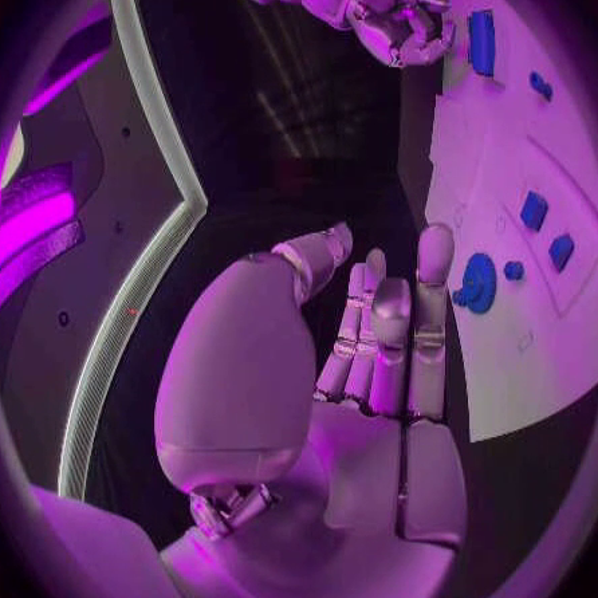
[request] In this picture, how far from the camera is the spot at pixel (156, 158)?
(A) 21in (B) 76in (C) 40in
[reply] (C)
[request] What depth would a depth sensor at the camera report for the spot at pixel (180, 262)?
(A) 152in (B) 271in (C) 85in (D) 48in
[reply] (D)
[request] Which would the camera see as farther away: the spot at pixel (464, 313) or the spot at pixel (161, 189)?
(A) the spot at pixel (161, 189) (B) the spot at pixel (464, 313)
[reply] (A)
